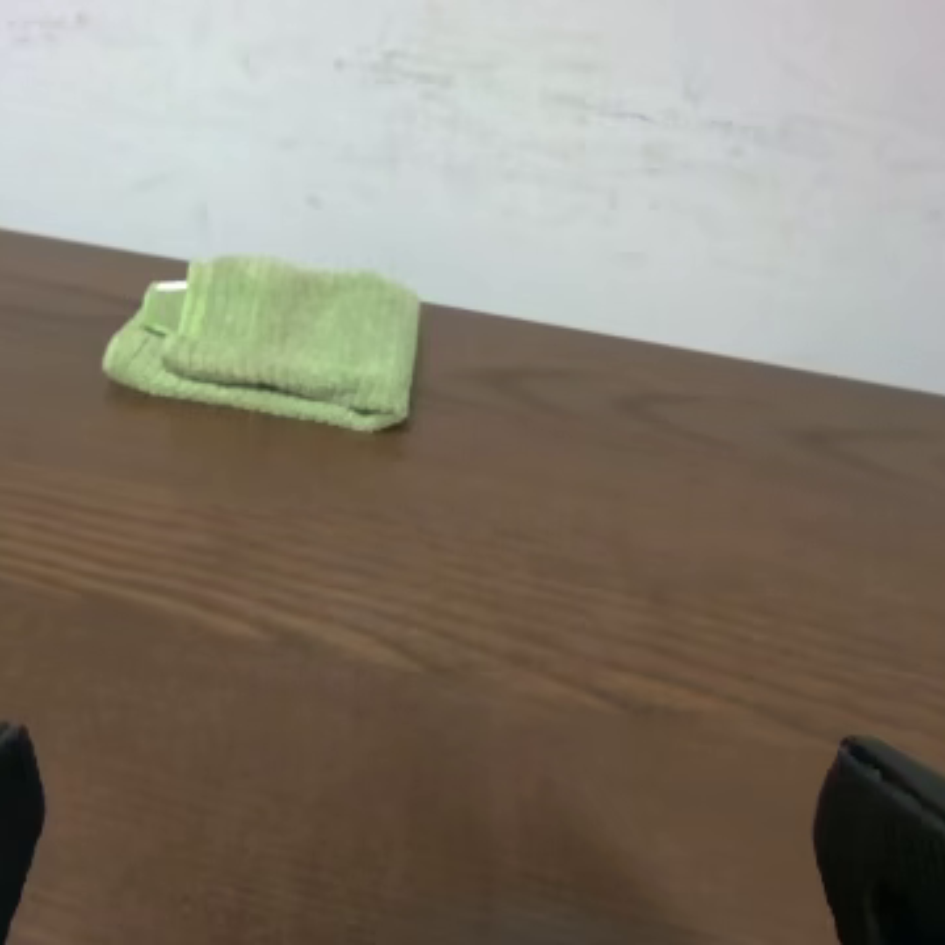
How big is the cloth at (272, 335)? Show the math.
Real size ≈ 16.2 cm
Edge pixels: (136, 312), (413, 360)
Size in the image = √((413 − 136)² + (360 − 312)²) = 281 px
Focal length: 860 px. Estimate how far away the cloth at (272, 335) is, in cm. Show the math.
Distance = focal length × real size ÷ size in the image = 860 × 16.2 ÷ 281 = 49.6 cm
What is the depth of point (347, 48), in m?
0.591
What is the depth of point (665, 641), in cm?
35.8
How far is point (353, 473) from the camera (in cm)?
43.3
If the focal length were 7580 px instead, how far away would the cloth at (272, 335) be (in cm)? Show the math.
Distance = focal length × real size ÷ size in the image = 7580 × 16.2 ÷ 281 = 437.0 cm
